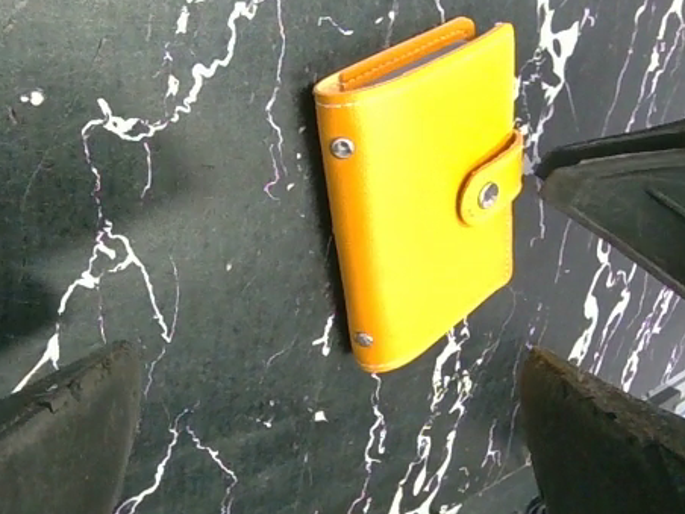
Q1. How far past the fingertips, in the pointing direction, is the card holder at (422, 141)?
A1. around 7.4 cm

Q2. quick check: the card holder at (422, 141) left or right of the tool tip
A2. right

